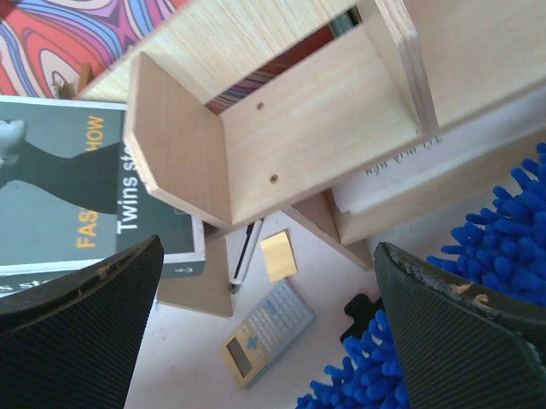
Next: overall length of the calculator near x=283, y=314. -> 162 mm
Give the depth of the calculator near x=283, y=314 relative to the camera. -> 508 mm
